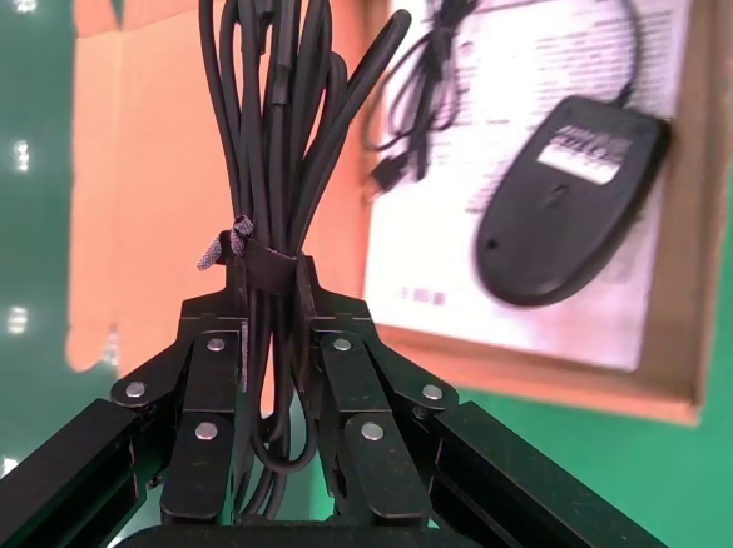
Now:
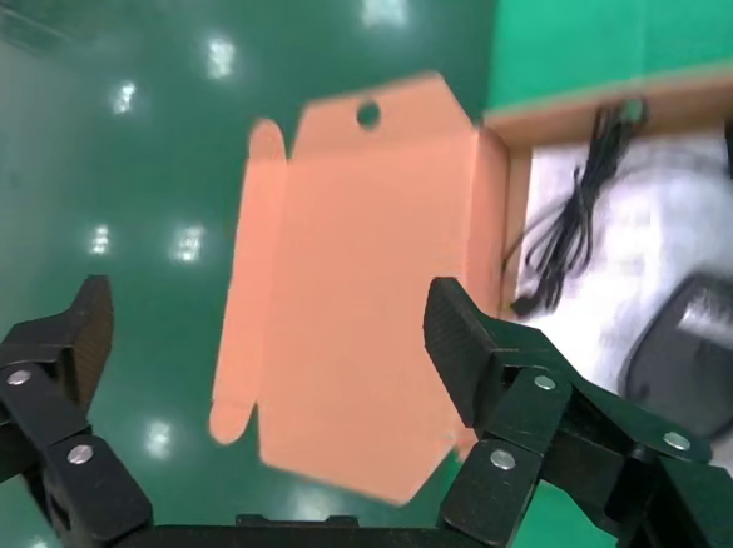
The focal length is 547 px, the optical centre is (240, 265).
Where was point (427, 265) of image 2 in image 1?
hidden
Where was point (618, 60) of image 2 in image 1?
out of view
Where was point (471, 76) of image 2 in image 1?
out of view
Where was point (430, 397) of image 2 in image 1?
hidden
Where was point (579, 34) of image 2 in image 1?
out of view
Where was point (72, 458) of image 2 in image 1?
on the gripper
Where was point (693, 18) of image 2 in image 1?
out of view
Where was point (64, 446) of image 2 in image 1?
on the gripper
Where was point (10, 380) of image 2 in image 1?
on the gripper
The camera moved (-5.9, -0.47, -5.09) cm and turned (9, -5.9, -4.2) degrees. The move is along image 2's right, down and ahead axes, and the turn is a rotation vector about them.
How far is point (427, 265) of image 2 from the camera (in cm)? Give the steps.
Same point in image 1: hidden, so can't triangulate
Depth ≈ 40.7 cm
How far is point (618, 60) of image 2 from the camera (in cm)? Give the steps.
Same point in image 1: out of view, so can't triangulate
Depth ≈ 35.3 cm
